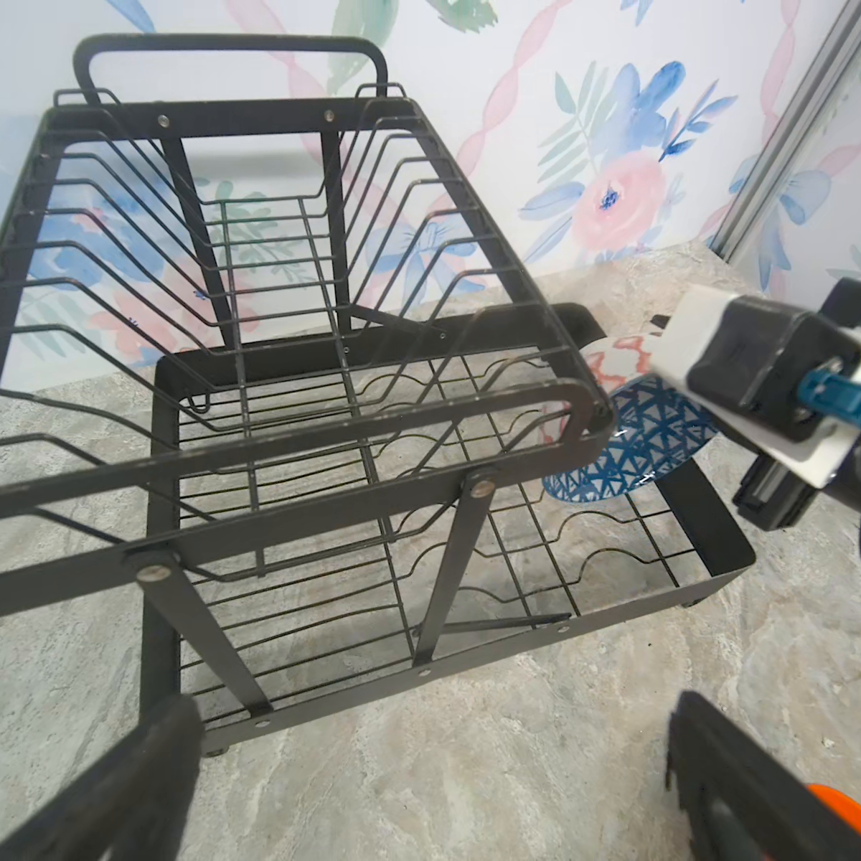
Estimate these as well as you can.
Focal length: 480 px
How far is it from the fingertips to the blue bowl at <638, 444>?
a: 205 millimeters b: 59 millimeters c: 382 millimeters d: 110 millimeters
a
Please tell me the depth of the dish rack at <310, 521> as seen from the camera.
a: 315 millimeters b: 149 millimeters
b
Must the jaws be moved left so they line up with the dish rack at <310, 521>?
a: Yes b: No
a
